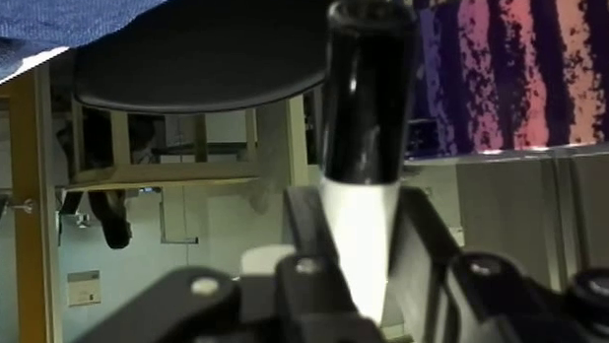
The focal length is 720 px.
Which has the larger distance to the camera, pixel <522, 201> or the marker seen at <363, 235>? pixel <522, 201>
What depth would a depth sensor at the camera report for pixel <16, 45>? 821mm
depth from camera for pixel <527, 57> 255mm
